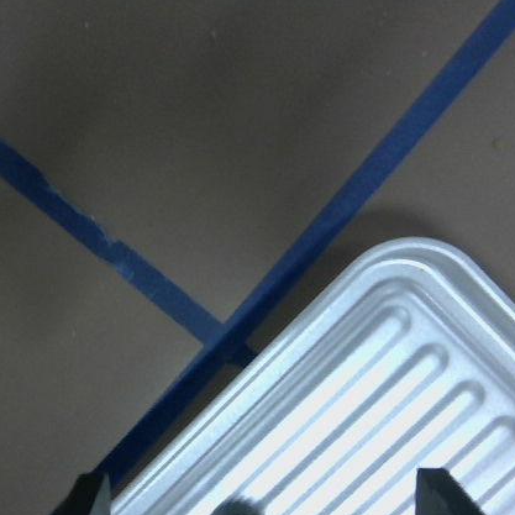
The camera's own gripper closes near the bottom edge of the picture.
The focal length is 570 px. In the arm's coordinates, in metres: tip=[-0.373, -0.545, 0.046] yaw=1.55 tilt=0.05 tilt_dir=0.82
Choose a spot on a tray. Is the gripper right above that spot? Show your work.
Tray: at (411, 358)
Going straight down, the gripper lands at: (246, 430)
Gap right in the image ~ 0.059 m
Gap up in the image ~ 0.025 m
Image right, in the arm's axes = (cos(yaw), sin(yaw)) = (cos(1.55), sin(1.55)) = (0.021, 1.000)
Image up, in the arm's axes = (-sin(yaw), cos(yaw)) = (-1.000, 0.021)
Move = gap right * image right + gap up * image up = 0.059 * (0.021, 1.000) + 0.025 * (-1.000, 0.021) = (-0.024, 0.060) m
New position = tip + move = (-0.373, -0.545) + (-0.024, 0.060) = (-0.397, -0.485) m
Length of the move = sqrt((-0.024)**2 + 0.060**2) = 0.065 m
Lined up (within 0.02 m)? 0.065 >= 0.02, so no
